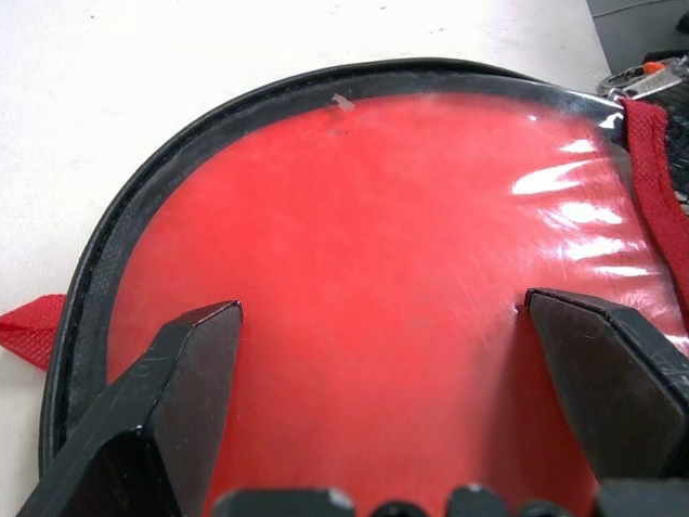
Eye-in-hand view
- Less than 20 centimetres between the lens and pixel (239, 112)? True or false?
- true
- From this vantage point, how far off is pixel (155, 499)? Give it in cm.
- about 6.2 centimetres
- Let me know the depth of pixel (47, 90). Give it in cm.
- about 16.3 centimetres
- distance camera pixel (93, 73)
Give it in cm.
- about 16.8 centimetres
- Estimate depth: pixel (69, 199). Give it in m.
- about 0.139 metres
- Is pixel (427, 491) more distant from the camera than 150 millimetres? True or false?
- false
